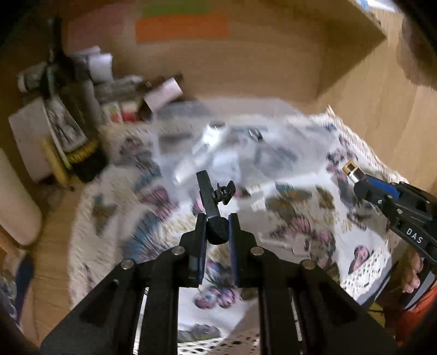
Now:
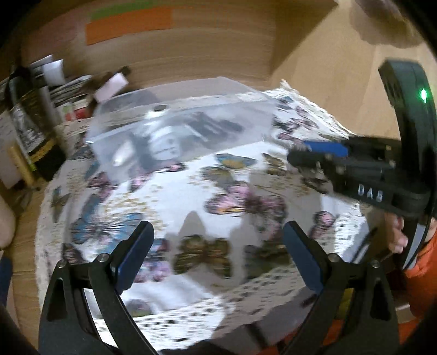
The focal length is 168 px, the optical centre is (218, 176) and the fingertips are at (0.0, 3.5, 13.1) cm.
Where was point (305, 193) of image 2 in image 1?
[349, 228]
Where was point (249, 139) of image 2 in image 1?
[303, 170]
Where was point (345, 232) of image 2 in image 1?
[377, 265]
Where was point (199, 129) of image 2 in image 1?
[258, 155]
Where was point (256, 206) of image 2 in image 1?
[312, 239]
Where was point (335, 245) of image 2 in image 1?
[368, 277]
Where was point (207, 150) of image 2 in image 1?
[266, 178]
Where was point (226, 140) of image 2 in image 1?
[283, 169]
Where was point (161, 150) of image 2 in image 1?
[221, 172]
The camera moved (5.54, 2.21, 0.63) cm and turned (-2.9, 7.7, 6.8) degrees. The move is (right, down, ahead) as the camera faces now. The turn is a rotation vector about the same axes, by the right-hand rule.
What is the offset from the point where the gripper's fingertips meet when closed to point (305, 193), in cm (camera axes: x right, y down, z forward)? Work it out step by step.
In image 1: (349, 228)
Lens distortion: too large to triangulate
Depth: about 19.9 cm
Right of the camera: about 11.4 cm
Down from the camera: about 2.3 cm
From the fingertips = (right, down, depth) - fingertips = (11.4, 2.3, 19.9) - (0.0, 3.5, 13.1) = (11.4, -1.2, 6.8) cm
Is that point where the fingertips would close? no
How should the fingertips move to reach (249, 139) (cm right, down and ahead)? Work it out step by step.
In image 1: (303, 170)
Lens distortion: too large to triangulate
Depth: about 26.1 cm
Right of the camera: about 5.0 cm
Down from the camera: about -5.8 cm
From the fingertips = (right, down, depth) - fingertips = (5.0, -5.8, 26.1) - (0.0, 3.5, 13.1) = (5.0, -9.3, 13.0) cm
Is that point where the fingertips would close? no
